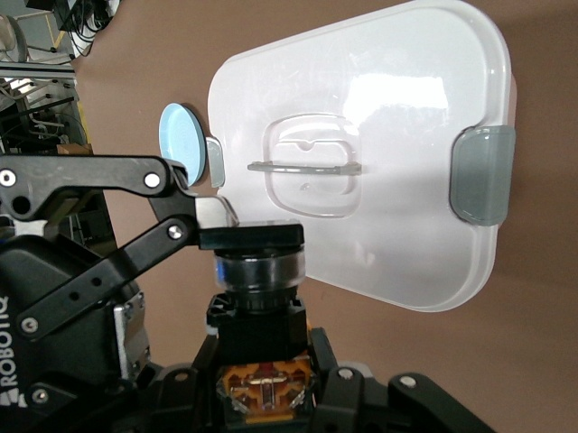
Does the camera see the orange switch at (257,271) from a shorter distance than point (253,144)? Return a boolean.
True
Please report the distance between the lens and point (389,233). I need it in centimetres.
29.2 centimetres
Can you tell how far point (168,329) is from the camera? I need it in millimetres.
1122 millimetres
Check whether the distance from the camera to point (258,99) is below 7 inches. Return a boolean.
False
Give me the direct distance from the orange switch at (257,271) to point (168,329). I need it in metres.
1.144 metres
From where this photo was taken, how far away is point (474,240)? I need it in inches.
9.6 inches
